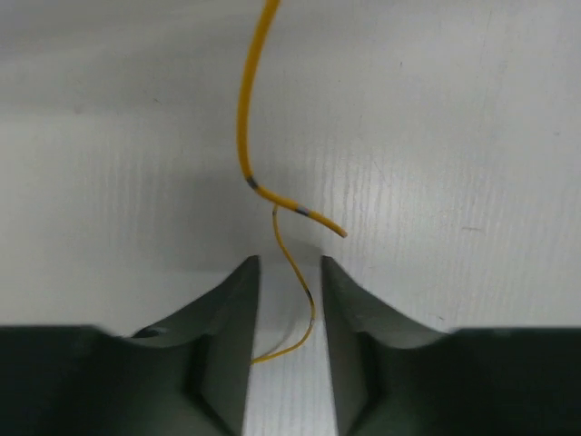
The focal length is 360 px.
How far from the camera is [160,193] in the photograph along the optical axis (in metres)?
0.145

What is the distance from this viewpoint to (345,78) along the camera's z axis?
0.141 meters

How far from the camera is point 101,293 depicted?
0.151 meters

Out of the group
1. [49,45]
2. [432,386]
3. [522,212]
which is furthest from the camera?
[522,212]

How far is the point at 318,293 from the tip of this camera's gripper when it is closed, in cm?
2.1

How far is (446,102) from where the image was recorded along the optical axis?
145 millimetres

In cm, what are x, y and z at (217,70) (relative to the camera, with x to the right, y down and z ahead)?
(-2.6, -6.1, 13.8)

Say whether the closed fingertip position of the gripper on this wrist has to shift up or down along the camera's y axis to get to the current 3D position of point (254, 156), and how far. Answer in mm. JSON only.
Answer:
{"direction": "up", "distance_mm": 46}

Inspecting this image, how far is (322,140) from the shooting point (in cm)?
14.5

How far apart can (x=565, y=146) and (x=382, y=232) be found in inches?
3.51

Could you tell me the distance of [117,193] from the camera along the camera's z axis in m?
0.144

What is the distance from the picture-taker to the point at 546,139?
0.150 m

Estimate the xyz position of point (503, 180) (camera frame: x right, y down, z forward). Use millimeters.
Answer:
(95, -20, 152)

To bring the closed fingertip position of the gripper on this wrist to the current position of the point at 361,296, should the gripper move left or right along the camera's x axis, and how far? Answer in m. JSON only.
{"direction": "right", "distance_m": 0.023}

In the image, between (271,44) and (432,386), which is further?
(271,44)

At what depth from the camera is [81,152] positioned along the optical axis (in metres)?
0.140

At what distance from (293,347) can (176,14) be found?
0.144 m

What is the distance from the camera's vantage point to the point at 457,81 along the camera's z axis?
0.472 feet

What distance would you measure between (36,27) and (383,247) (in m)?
0.159

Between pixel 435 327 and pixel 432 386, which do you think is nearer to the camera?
pixel 432 386

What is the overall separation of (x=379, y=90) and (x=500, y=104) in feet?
0.174

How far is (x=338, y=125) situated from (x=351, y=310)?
0.084 m

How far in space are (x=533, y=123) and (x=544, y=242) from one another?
5.3 centimetres

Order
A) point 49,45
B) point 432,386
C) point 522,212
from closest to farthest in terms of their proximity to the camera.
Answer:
point 432,386
point 49,45
point 522,212

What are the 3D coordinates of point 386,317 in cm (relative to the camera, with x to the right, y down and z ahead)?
(2.4, 2.1, 8.3)

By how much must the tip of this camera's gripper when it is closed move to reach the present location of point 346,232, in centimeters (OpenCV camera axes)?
(2.8, -1.5, 0.2)

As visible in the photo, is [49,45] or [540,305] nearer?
[49,45]
